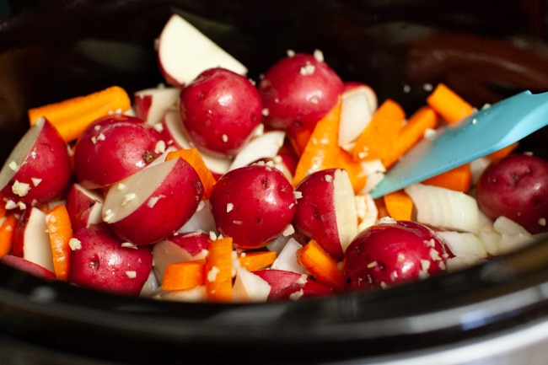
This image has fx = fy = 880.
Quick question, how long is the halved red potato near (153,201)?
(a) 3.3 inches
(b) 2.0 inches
b
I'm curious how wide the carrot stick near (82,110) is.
0.8 inches.
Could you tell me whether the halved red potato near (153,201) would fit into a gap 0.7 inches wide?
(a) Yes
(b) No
b
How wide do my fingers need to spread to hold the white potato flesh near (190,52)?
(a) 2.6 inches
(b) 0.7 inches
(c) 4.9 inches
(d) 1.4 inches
d
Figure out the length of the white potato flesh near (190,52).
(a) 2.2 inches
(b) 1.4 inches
a
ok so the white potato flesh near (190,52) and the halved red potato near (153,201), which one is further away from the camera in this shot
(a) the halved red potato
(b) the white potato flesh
b
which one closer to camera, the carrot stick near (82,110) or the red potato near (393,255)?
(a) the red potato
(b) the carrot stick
a
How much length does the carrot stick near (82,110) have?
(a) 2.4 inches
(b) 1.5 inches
a
